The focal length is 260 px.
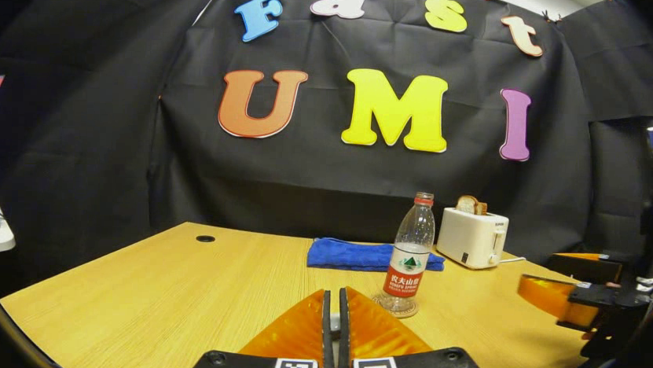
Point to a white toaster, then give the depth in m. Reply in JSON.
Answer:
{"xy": [471, 237], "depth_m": 0.546}

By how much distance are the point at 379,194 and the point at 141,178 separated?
33.29 inches

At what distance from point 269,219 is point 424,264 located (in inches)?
21.50

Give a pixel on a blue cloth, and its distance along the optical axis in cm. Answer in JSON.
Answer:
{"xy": [361, 253], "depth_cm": 59.0}

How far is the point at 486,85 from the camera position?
72.2 cm

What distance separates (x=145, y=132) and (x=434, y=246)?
111.9cm

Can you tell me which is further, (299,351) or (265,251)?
(265,251)

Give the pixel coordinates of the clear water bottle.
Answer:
(409, 257)

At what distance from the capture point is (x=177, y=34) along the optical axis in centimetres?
76.1

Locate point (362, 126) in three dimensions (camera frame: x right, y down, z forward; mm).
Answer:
(114, -209, 772)

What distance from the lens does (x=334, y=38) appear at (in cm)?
79.2

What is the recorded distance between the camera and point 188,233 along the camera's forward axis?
0.643 m

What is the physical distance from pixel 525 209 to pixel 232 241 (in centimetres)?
98.4

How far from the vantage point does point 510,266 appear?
0.548 meters

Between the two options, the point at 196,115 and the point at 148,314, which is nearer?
the point at 148,314

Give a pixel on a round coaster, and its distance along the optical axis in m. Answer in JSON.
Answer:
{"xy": [395, 307], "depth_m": 0.351}

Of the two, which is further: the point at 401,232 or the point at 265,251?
the point at 265,251

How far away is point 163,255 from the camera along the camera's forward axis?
0.449 meters

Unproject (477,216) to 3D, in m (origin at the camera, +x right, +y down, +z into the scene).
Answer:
(0.379, 0.093, 0.547)

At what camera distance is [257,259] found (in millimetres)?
542

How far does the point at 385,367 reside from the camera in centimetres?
6.2
